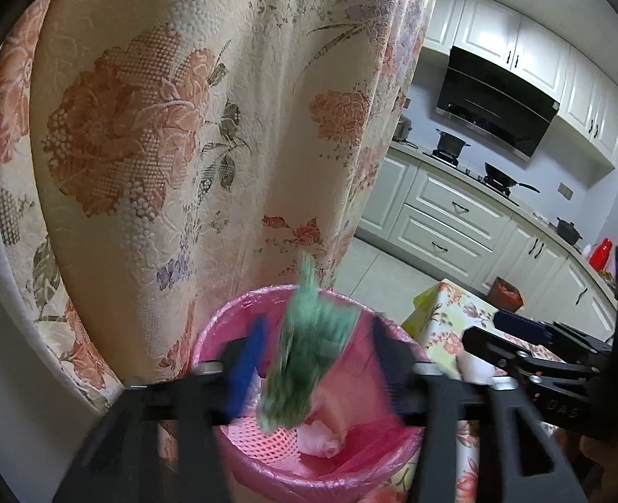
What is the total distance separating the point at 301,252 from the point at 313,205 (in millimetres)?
72

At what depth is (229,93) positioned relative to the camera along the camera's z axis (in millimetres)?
159

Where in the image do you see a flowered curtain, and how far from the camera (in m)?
[185, 149], 0.119 m

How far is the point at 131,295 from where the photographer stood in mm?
119

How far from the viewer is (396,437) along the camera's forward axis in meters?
0.185

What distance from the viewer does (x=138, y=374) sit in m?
0.142

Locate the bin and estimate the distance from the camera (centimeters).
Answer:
(218,336), 24.9 centimeters

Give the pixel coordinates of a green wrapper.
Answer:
(306, 348)

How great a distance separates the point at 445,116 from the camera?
5.568 ft

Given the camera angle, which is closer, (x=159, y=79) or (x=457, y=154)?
(x=159, y=79)

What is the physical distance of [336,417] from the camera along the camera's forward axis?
0.344 m

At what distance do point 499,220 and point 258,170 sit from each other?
174.3cm

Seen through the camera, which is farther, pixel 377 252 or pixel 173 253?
pixel 377 252

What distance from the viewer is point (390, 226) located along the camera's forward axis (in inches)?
70.64

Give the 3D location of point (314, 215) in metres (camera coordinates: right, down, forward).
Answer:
(0.007, -0.046, 0.325)

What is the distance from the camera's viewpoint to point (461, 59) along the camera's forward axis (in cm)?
121.4

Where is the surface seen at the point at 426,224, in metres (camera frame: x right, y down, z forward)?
(0.817, -0.194, 1.650)

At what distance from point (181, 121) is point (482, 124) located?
7.278ft

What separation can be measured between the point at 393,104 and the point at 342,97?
28.7 centimetres

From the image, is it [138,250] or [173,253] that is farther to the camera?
[173,253]
